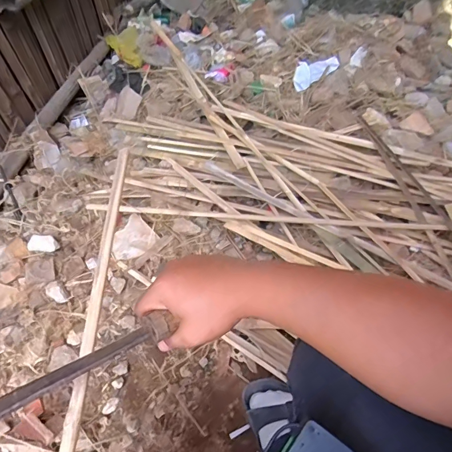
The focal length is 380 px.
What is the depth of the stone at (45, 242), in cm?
86.0
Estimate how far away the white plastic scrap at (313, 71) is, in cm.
123.0
